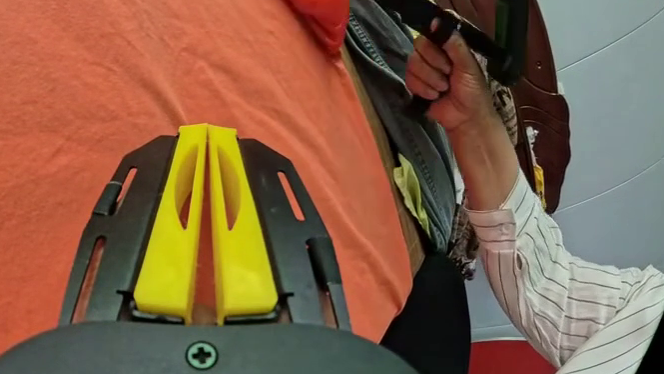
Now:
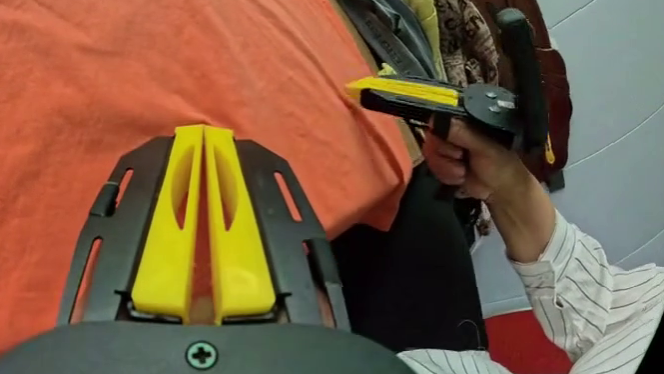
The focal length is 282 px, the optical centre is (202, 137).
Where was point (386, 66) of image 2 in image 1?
[404, 162]
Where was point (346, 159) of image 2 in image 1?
hidden
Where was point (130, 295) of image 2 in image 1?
on the gripper
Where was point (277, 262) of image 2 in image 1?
on the gripper
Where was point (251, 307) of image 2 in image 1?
on the gripper
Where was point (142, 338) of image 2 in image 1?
on the gripper
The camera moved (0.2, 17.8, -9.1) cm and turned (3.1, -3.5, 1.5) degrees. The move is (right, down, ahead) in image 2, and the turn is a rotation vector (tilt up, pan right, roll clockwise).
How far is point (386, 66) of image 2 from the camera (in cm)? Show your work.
Same point in image 1: (404, 162)
Lens distortion: too large to triangulate
Estimated depth ≈ 44.1 cm
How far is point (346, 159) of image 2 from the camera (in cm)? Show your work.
Same point in image 1: hidden, so can't triangulate
Estimated depth ≈ 26.8 cm
